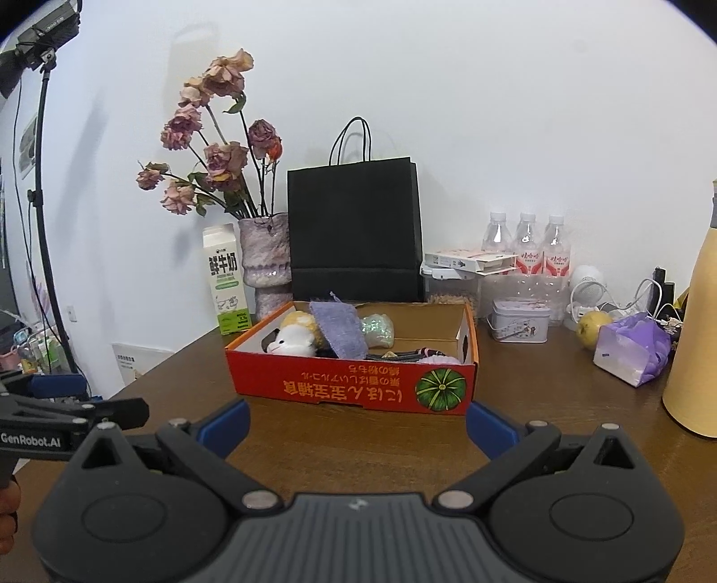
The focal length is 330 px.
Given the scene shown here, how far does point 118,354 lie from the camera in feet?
3.625

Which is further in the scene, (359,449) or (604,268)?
(604,268)

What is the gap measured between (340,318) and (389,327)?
118 mm

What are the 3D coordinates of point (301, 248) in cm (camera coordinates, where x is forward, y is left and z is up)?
(63.5, 11.4, 14.6)

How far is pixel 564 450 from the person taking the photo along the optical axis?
7.4 cm

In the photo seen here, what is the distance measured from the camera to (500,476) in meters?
0.062

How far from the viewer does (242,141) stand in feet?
2.272

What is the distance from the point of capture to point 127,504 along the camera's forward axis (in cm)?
4.4

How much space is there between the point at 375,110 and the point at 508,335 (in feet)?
1.722

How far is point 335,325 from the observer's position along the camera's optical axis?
44.3cm

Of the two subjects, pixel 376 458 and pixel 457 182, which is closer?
pixel 376 458

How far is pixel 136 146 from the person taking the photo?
2.541 ft

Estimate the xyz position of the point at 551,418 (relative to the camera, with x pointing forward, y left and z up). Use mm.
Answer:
(344, -232, -115)

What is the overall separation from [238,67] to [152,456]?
53.7 cm

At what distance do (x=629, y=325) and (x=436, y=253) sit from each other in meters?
0.370

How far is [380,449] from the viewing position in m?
0.332

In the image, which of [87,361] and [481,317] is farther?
[87,361]

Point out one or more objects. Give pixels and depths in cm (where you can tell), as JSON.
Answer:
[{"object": "red cardboard box", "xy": [350, 385], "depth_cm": 39.3}, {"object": "tin", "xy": [520, 321], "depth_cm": 53.6}, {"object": "yellow thermos", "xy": [694, 340]}, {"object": "green apple", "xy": [591, 327], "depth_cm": 46.3}, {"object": "purple cloth pouch", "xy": [339, 329], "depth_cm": 44.9}, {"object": "purple bag", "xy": [632, 350], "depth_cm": 36.6}]
